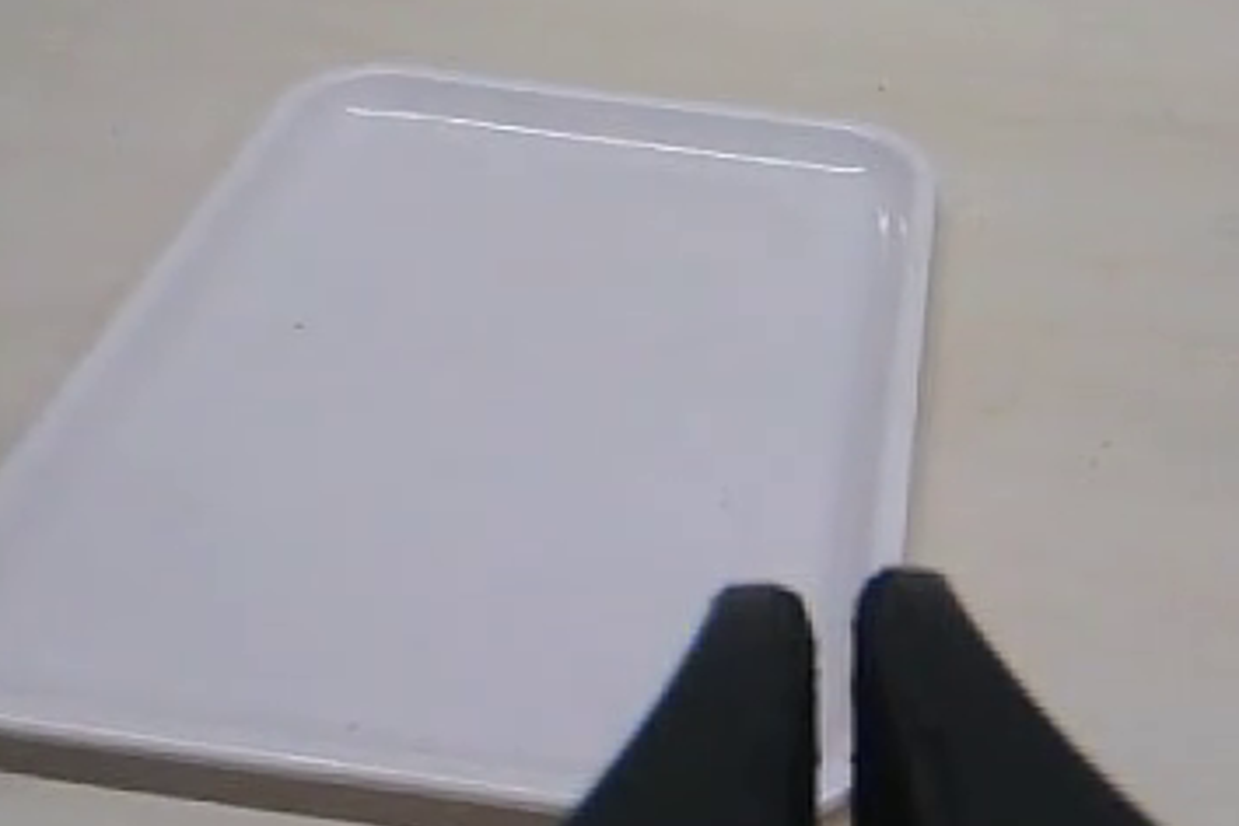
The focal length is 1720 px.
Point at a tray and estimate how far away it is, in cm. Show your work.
Position in the image: (498, 369)
Edges: (66, 383), (905, 497)
Span in pixels = √((905 - 66)² + (497 - 383)²) = 847 px
Actual span ≈ 19.9 cm
Distance from the camera = focal length × actual span / span in pixels = 1720 × 19.9 / 847 = 40.4 cm
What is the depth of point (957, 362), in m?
0.46
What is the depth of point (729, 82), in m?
0.58
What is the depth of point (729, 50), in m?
0.60
